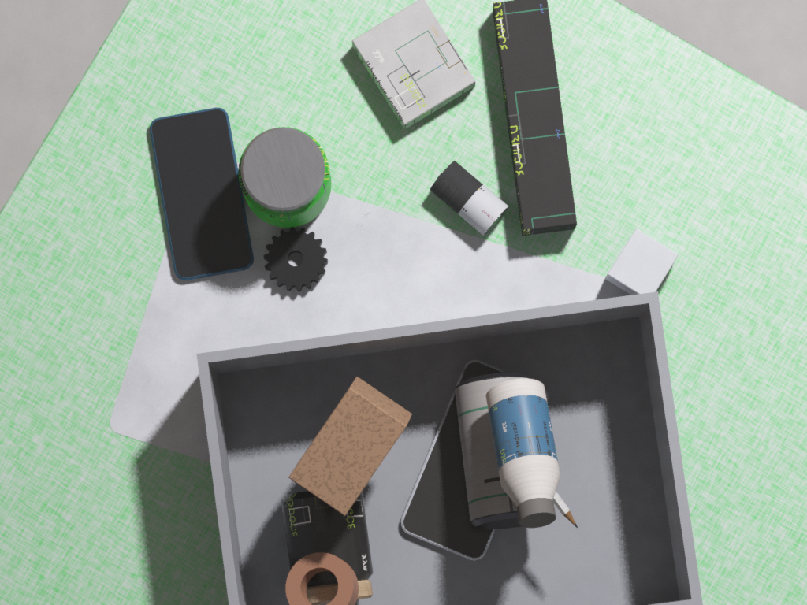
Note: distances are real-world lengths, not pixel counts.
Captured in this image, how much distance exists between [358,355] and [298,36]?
0.923 ft

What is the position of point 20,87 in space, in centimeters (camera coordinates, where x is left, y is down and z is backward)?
(43.8, -24.5, -365.6)

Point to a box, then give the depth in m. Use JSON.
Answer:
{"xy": [534, 116], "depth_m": 2.715}

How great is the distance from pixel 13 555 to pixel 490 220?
0.494 meters

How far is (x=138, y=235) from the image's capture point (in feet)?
9.004

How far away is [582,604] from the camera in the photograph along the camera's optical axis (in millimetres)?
2708

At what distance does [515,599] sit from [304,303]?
309 mm

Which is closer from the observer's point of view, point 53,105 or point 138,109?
point 138,109

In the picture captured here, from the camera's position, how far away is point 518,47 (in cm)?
272.0

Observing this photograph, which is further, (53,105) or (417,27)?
(53,105)

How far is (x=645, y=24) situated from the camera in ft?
9.057

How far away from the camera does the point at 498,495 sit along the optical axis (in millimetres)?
2634

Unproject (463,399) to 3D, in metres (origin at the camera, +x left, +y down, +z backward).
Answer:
(-0.049, 0.080, -2.665)

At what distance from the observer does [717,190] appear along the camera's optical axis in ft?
9.009

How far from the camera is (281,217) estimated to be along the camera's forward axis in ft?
8.761

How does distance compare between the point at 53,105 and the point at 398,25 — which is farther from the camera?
the point at 53,105

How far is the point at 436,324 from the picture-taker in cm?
261.5

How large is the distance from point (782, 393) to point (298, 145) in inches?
18.36
